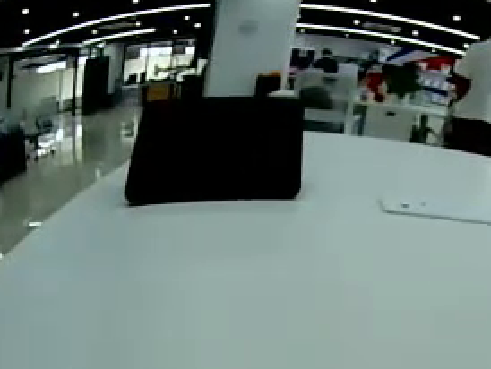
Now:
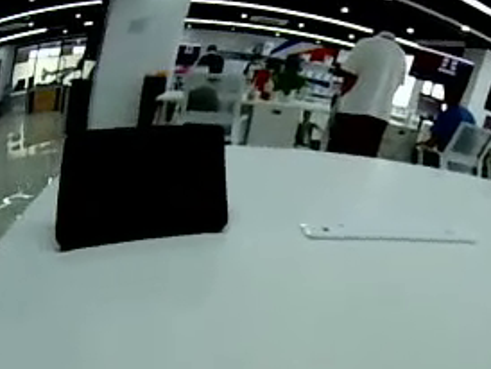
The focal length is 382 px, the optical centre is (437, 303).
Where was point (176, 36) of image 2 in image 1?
[288, 40]
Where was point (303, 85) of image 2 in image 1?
[419, 91]
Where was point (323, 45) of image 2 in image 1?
[439, 54]
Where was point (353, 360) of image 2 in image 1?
[392, 329]
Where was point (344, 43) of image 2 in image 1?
[460, 52]
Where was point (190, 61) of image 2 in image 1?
[305, 64]
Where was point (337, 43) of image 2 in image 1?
[453, 52]
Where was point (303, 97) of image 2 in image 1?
[420, 103]
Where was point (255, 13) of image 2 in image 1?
[367, 20]
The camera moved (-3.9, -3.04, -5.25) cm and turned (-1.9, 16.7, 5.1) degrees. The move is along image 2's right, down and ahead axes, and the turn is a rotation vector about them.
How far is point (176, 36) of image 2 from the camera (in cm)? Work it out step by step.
Match in image 1: (288, 40)
Lens distortion: too large to triangulate
Depth by eye ≈ 327.8 cm
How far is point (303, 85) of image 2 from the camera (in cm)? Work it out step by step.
Match in image 1: (419, 91)
Lens distortion: too large to triangulate
Depth by eye ≈ 326.7 cm
